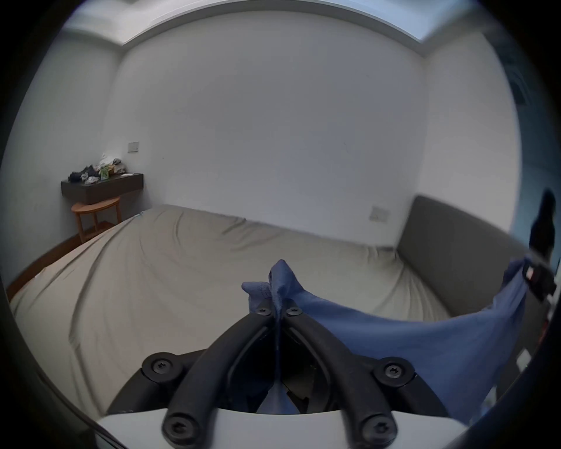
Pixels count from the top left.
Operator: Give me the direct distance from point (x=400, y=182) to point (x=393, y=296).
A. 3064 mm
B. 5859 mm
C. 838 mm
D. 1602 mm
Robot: C.
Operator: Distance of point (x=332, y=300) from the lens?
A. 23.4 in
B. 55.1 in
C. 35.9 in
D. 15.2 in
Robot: A.
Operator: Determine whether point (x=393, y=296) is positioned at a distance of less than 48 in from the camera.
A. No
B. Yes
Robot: B.
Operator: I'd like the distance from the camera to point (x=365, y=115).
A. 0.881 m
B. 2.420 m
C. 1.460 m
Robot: A.
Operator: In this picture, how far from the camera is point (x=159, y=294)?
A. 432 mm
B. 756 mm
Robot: A.
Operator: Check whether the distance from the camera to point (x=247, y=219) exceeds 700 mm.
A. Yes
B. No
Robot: A.
